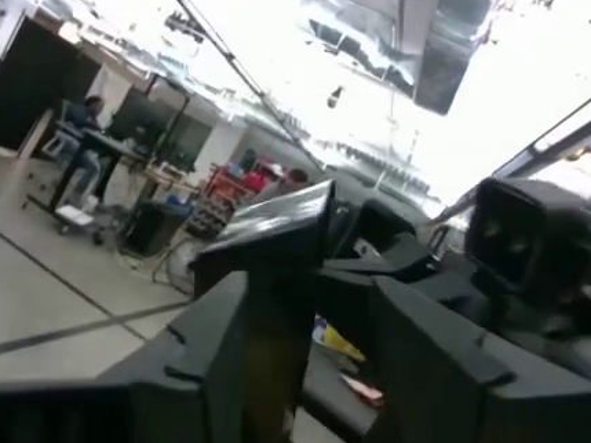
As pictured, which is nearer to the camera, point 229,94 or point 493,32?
point 493,32

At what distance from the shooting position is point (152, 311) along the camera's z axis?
3.60m

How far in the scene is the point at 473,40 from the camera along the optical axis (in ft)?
11.52

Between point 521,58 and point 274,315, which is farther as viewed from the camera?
point 521,58

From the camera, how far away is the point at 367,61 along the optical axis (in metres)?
4.44

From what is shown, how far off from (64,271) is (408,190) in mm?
3705

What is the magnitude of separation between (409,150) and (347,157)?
70.9 cm

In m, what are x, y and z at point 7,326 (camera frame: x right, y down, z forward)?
(-1.595, 0.584, 2.388)

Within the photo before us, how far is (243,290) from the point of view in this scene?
0.306ft

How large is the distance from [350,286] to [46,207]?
4715 millimetres

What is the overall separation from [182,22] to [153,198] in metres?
2.19

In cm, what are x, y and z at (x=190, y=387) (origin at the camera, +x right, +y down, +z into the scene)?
(-1.3, 2.1, 5.7)

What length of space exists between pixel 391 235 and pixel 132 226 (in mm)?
4586

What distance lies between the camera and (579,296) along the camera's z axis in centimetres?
21.7

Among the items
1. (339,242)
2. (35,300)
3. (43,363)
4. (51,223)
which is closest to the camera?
(339,242)

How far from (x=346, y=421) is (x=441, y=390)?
3.266ft

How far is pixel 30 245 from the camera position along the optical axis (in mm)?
3462

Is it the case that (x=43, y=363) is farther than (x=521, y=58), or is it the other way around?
(x=521, y=58)

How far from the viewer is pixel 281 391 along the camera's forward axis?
0.588 feet

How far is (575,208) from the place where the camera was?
20.7 cm

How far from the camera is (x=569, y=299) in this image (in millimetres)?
212

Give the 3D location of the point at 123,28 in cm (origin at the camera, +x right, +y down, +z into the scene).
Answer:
(-207.4, -233.0, 522.1)

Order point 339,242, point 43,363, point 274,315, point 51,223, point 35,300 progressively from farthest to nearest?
1. point 51,223
2. point 35,300
3. point 43,363
4. point 339,242
5. point 274,315
